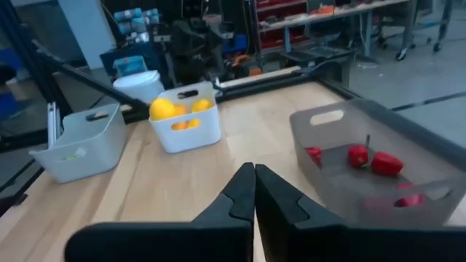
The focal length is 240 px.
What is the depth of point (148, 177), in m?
0.436
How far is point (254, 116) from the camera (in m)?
0.577
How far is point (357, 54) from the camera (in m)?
3.566
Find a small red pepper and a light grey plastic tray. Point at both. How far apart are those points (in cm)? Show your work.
Small red pepper: pixel (387, 164), depth ≈ 32.3 cm
Light grey plastic tray: pixel (83, 155), depth ≈ 44.6 cm
Difference in the image plane ≈ 50.0 cm
Depth difference = 44.6 − 32.3 = 12.3 cm
Straight-line distance = √(difference in the image plane² + depth difference²) = √(50.0² + 12.3²) = 51.5 cm
